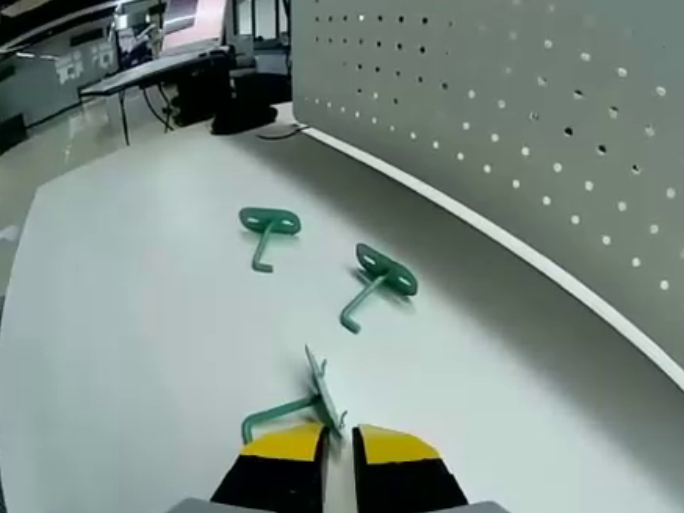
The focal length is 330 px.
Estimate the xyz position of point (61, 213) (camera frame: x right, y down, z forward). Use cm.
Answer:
(-31.3, -5.2, 27.0)

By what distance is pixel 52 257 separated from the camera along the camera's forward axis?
0.694 ft

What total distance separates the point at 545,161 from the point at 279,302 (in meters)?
0.19

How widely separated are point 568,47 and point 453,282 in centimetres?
17.1

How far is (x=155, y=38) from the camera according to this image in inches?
116.91

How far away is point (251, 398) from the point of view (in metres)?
0.14

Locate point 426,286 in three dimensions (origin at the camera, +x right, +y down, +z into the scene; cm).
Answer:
(5.2, 1.8, 19.8)

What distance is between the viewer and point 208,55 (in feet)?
1.68

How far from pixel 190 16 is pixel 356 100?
589 mm

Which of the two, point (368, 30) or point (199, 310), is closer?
point (199, 310)

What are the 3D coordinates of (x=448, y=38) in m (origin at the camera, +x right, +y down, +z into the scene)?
(0.080, -0.164, 0.199)

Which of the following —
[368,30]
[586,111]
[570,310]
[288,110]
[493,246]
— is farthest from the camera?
[288,110]

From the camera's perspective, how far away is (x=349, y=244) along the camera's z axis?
228 millimetres

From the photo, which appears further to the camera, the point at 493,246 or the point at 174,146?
the point at 174,146

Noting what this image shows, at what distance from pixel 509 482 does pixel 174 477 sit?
0.14 metres

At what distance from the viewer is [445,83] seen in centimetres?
22.5

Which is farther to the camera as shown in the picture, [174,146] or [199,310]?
[174,146]

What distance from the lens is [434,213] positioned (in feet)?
0.87

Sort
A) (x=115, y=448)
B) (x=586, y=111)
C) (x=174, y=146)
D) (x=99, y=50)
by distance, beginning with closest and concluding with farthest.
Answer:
(x=115, y=448) → (x=586, y=111) → (x=174, y=146) → (x=99, y=50)

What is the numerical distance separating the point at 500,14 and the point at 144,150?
45.5 cm

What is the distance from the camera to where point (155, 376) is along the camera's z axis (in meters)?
0.14

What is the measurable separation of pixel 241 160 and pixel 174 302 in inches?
8.45

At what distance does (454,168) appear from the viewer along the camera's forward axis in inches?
9.85
